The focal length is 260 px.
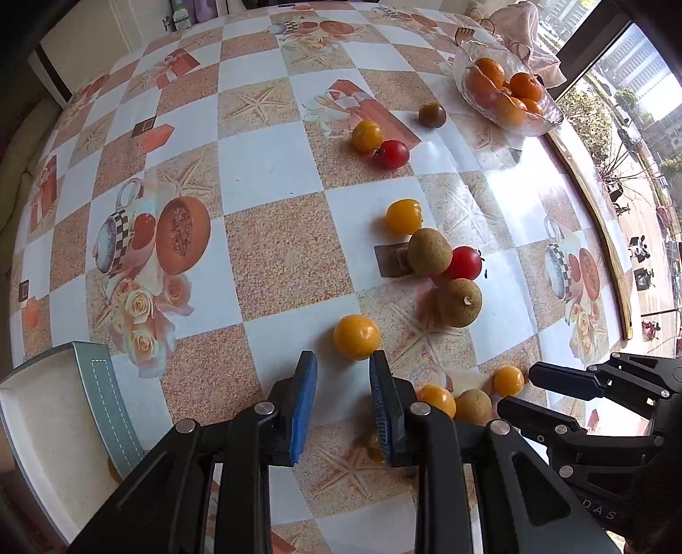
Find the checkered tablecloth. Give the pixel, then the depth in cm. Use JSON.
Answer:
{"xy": [273, 162], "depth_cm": 15.4}

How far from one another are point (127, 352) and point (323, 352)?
12.8 cm

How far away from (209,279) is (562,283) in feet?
0.869

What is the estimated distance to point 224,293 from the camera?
0.450 feet

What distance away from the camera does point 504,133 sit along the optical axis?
0.189 m

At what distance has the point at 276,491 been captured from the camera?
0.120m

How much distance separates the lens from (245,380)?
0.131m

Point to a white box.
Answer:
(42,426)

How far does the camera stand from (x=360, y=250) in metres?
0.150

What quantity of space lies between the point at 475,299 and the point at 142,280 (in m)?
0.198

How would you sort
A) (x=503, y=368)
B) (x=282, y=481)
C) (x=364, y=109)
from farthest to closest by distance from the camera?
(x=364, y=109), (x=503, y=368), (x=282, y=481)

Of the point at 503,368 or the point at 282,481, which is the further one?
the point at 503,368

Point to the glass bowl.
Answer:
(550, 121)

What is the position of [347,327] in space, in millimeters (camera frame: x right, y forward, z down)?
(2, 127, 18)

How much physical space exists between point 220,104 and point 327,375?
0.723 ft

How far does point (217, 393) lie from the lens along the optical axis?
127mm

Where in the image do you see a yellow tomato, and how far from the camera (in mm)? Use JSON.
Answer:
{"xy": [356, 336], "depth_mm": 124}

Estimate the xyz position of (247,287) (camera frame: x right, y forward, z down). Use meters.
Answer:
(-0.053, 0.139, -0.002)

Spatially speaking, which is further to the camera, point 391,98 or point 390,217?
point 391,98

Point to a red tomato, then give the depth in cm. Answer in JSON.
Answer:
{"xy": [464, 262], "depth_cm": 13.8}

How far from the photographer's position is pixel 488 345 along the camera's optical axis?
149mm

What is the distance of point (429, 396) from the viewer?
12.4cm
